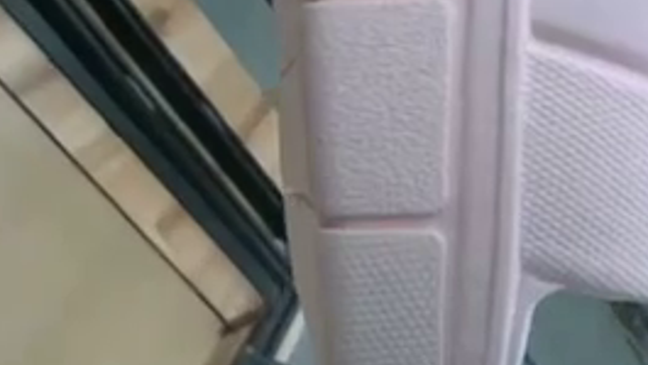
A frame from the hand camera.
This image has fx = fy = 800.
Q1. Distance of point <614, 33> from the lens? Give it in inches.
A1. 3.3

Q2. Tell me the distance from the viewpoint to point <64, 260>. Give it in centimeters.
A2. 30.5

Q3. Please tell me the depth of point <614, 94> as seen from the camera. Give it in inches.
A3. 3.3

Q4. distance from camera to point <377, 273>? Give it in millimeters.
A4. 82

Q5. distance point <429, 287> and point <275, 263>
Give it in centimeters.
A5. 55.6

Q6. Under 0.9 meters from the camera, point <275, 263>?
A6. yes

